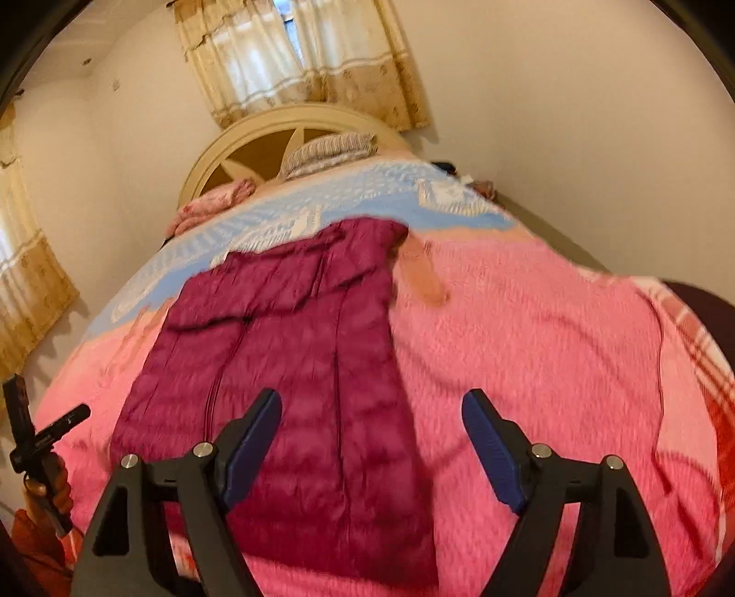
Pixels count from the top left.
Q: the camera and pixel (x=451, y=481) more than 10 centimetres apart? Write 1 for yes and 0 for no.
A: 1
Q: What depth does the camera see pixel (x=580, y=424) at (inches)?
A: It's roughly 6.2 inches from the lens.
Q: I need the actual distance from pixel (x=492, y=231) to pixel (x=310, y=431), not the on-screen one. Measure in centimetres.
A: I'd say 42.9 centimetres.
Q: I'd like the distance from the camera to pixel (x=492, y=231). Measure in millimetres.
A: The camera is 450 millimetres from pixel (x=492, y=231).
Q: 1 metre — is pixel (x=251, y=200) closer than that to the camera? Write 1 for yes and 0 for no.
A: 0
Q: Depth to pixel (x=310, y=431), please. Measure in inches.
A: Maybe 8.8 inches.
